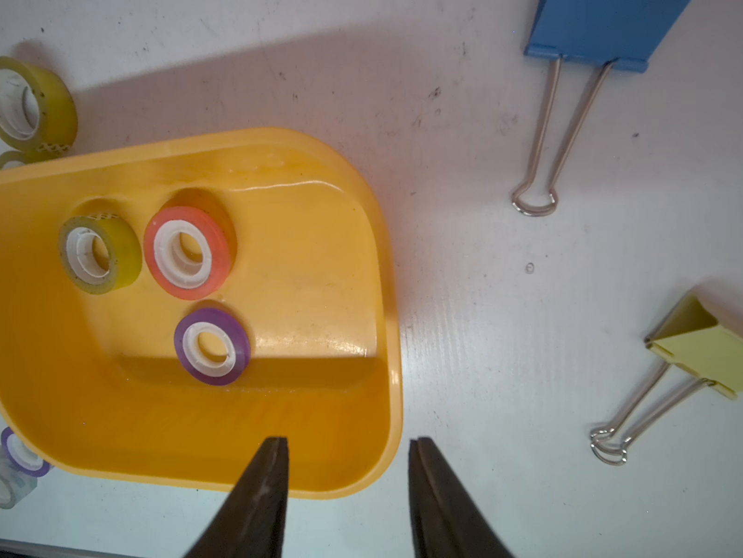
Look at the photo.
Operator: Horizontal alignment with the glossy yellow-orange plastic storage box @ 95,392 requires moving which way, left or right?
(A) right (B) left
Robot: B
Operator: Estimate the straight-line distance from the gripper tips to the purple roll @ 209,320.
(A) 23.6 cm (B) 15.7 cm
Robot: B
